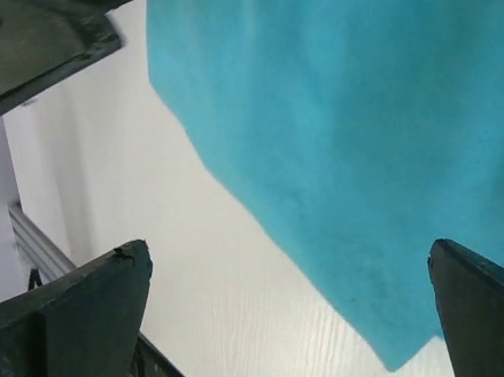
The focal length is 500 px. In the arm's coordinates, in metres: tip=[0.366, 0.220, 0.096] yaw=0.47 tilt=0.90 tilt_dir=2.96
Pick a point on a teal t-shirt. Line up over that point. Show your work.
Teal t-shirt: at (466, 80)
Where the gripper would land: (442, 174)
Gap right in the image ~ 0.007 m
Gap up in the image ~ 0.040 m
Image right, in the arm's axes = (cos(yaw), sin(yaw)) = (cos(0.47), sin(0.47)) = (0.892, 0.453)
Image up, in the arm's axes = (-sin(yaw), cos(yaw)) = (-0.453, 0.892)
Move = gap right * image right + gap up * image up = 0.007 * (0.892, 0.453) + 0.040 * (-0.453, 0.892) = (-0.012, 0.039) m
Goal = tip + move = (0.366, 0.220) + (-0.012, 0.039) = (0.354, 0.259) m
Length of the move = sqrt((-0.012)**2 + 0.039**2) = 0.041 m
Lined up before the move (within 0.02 m)? 0.041 >= 0.02, so no
